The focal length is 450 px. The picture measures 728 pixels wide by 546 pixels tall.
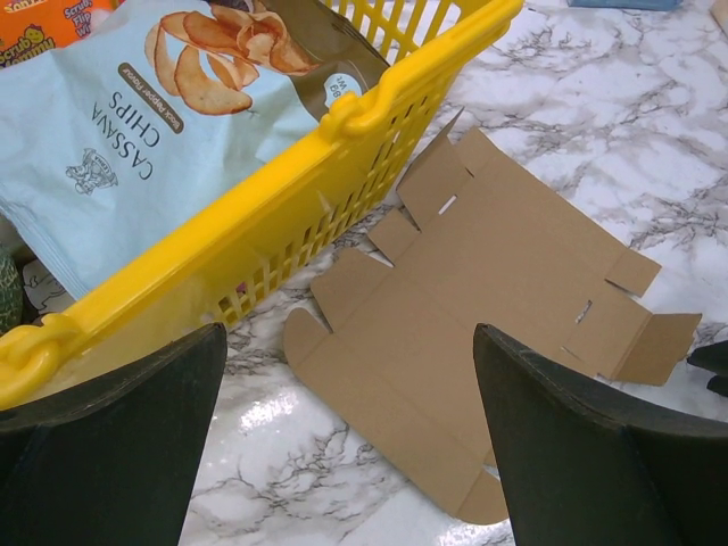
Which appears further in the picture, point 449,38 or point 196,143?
point 196,143

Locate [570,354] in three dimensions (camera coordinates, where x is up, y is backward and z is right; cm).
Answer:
(-7.4, -43.0, 19.7)

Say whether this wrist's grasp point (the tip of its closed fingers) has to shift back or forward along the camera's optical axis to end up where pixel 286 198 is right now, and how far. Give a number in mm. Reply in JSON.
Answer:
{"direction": "forward", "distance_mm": 49}

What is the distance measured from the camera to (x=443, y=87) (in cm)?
29.2

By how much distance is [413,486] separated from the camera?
1.218ft

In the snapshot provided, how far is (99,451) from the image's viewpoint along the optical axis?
0.261 ft

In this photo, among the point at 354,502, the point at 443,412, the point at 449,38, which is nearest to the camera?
the point at 449,38

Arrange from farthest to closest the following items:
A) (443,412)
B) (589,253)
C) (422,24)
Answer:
(422,24)
(589,253)
(443,412)

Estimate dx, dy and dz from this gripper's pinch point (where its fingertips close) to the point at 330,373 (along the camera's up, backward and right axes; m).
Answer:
(-0.065, -0.243, -0.026)

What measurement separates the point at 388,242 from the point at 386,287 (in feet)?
0.152

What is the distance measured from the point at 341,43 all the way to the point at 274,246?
15.7 centimetres

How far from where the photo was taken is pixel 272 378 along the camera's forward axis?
1.264 feet

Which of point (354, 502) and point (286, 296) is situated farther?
point (286, 296)

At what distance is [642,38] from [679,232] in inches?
11.76

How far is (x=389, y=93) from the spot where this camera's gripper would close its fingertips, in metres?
0.115

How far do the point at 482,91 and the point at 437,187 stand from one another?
15.5 cm

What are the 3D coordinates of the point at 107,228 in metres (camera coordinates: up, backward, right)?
(0.031, -0.272, -0.160)

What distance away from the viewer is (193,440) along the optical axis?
123 millimetres

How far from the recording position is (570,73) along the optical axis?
563 mm

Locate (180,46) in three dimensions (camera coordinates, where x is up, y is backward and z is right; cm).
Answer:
(14.3, -27.1, -11.5)

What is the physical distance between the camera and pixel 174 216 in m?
0.256

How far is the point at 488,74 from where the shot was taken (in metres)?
0.542

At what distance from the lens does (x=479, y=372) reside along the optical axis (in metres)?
0.145

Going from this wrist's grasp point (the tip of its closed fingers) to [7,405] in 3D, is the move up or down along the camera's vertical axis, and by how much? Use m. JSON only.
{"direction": "down", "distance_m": 0.022}

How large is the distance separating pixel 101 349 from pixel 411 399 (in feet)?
0.897

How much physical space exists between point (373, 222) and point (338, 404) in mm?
181

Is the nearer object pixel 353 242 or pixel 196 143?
pixel 196 143
